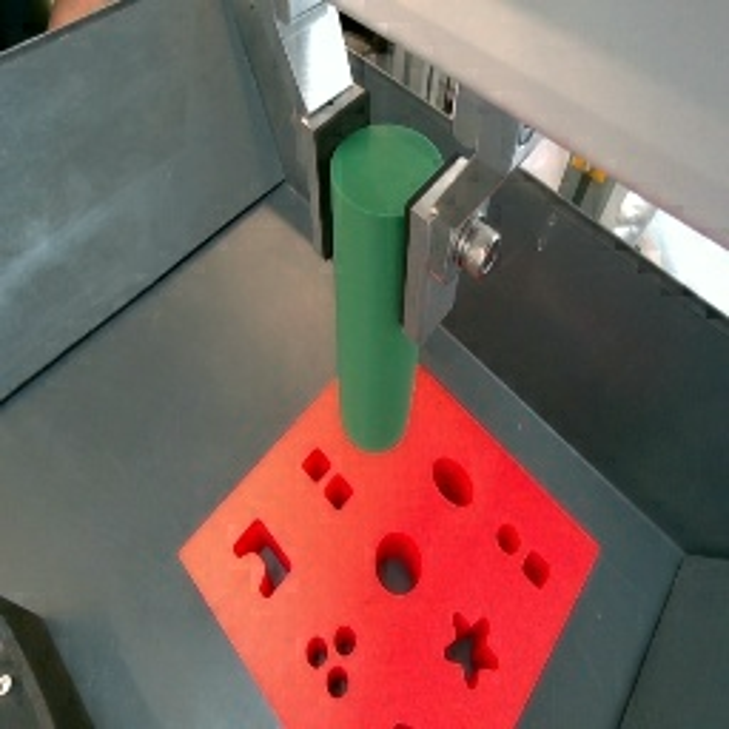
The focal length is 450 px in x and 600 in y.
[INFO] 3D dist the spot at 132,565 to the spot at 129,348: 17.6 centimetres.
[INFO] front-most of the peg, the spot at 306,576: The peg.
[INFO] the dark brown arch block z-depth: Can't see any dark brown arch block.
